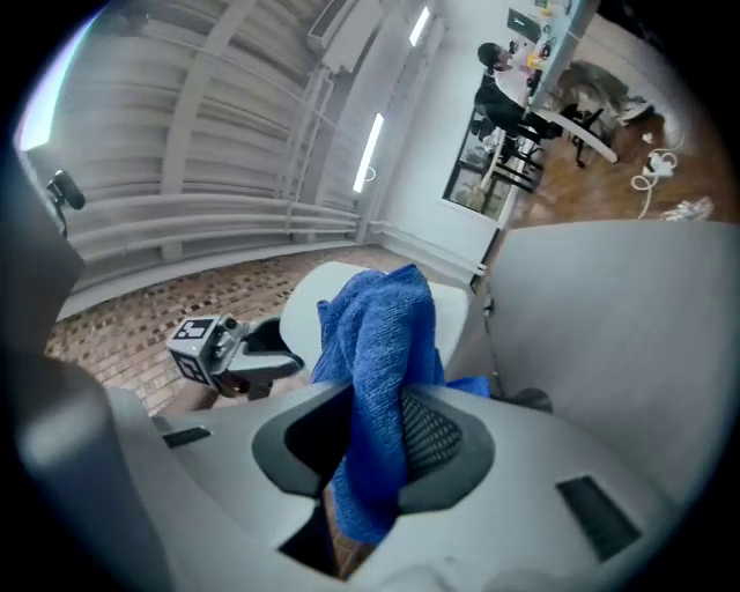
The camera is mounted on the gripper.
measured depth of the cloth at pixel (382,335) (centimeters): 10
measured depth of the spot at pixel (479,224) (centimeters): 297
deeper object, the spot at pixel (512,186) vs the spot at pixel (308,197): spot at pixel (512,186)
the spot at pixel (512,187) z distance from camera (centimeters): 249
